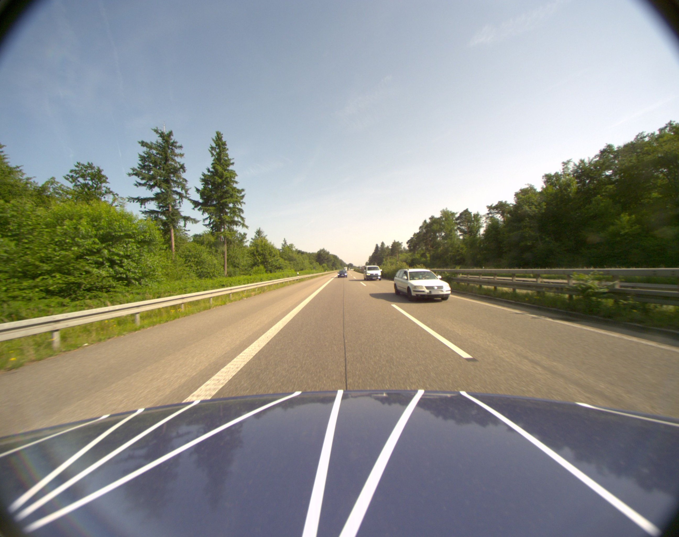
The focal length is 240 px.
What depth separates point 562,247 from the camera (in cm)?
3722

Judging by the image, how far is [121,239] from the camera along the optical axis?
33.0ft

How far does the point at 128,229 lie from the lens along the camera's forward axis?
9.86m

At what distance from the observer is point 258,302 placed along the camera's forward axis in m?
13.1

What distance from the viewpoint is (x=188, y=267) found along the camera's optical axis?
3760 centimetres

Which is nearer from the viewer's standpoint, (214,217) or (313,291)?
(313,291)

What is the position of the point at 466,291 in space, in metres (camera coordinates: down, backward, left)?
(1.14, -13.14, -6.92)

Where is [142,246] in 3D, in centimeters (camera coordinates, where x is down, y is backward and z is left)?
(-120, -1180, 983)

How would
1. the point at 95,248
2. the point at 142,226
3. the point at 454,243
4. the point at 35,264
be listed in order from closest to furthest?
the point at 35,264
the point at 95,248
the point at 142,226
the point at 454,243

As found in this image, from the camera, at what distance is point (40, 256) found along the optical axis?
7473 mm

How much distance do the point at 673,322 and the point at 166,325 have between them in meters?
13.2

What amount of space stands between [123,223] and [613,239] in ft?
144

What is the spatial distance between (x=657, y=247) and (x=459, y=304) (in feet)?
103

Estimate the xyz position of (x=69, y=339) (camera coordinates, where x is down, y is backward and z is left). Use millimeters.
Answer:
(1676, -5826, 6635)

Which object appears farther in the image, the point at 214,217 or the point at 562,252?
the point at 214,217

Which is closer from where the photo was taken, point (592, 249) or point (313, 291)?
point (313, 291)

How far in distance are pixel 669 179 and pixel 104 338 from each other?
2215 inches

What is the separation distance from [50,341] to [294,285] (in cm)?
2140

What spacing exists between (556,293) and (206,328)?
11.1m

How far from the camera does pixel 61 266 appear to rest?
767 centimetres

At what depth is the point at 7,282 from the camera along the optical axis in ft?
21.7

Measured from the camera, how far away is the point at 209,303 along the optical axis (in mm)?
11495

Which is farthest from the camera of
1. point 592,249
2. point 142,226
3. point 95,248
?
point 592,249
